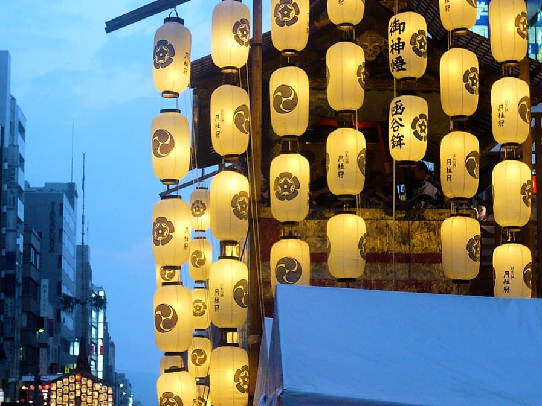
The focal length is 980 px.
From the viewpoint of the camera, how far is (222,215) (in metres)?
14.6

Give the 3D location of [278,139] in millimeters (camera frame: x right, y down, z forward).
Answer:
(130, -1129, 17472)

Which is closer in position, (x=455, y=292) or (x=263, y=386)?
(x=263, y=386)

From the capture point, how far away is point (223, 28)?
15.4m

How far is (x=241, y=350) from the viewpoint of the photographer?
14775 mm

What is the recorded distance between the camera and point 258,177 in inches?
621

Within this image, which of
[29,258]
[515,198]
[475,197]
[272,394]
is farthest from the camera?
[29,258]

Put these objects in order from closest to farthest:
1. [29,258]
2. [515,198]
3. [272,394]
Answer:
[272,394], [515,198], [29,258]

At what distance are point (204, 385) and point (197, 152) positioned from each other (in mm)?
4867

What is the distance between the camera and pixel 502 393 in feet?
28.2

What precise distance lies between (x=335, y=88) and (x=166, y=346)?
184 inches

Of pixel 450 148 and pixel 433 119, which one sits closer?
pixel 450 148

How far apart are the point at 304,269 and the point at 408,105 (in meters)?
2.88

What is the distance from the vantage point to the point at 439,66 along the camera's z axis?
656 inches

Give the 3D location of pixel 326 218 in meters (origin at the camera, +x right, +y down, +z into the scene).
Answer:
(0.94, 0.26, 16.55)

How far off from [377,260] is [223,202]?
3296mm

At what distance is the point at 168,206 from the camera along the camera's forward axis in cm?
1532

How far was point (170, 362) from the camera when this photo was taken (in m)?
15.0

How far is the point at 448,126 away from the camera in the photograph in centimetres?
1839

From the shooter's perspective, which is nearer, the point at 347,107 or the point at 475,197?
the point at 347,107

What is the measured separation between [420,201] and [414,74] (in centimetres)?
269

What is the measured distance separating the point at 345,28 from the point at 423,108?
1895 millimetres

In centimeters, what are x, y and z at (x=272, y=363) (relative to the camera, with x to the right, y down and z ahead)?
(2, 153, 930)
